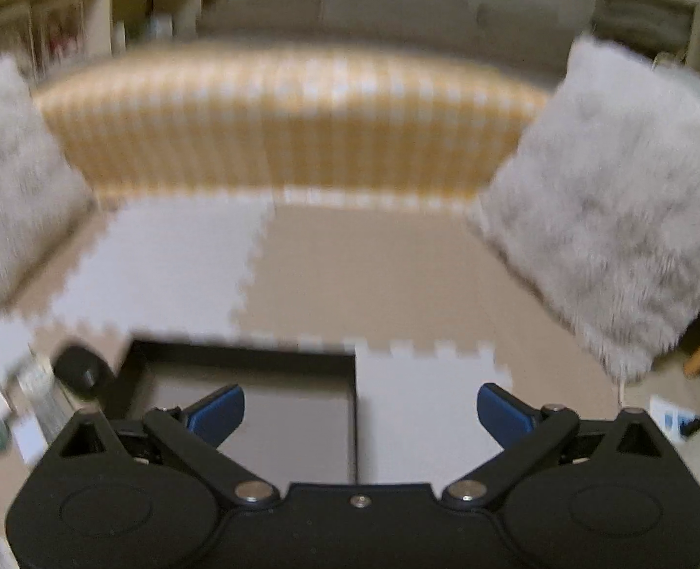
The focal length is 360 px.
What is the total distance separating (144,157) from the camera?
519 mm

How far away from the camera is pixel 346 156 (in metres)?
0.523

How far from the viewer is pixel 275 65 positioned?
44.7cm

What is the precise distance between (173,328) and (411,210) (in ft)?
1.327

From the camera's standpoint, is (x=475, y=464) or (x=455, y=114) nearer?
(x=475, y=464)

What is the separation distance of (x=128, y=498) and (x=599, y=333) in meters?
0.466

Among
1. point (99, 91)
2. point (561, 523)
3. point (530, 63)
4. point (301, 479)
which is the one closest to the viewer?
point (561, 523)

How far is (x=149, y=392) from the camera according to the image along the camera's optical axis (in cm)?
29.9

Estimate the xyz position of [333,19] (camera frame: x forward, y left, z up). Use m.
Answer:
(1.215, 0.080, 1.097)

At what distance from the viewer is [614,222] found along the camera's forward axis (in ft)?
1.064

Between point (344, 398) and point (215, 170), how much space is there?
1.404 feet

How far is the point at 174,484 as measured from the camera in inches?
2.06

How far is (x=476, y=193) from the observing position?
568 millimetres

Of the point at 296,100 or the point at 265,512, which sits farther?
the point at 296,100

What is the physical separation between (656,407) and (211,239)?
24.63 inches

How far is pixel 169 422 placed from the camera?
0.249 feet

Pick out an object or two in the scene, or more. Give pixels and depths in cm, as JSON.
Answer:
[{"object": "shallow black rectangular tray", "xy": [239, 348], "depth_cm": 28.2}]

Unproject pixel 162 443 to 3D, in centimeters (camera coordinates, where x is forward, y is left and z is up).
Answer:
(6.7, 4.2, -3.5)
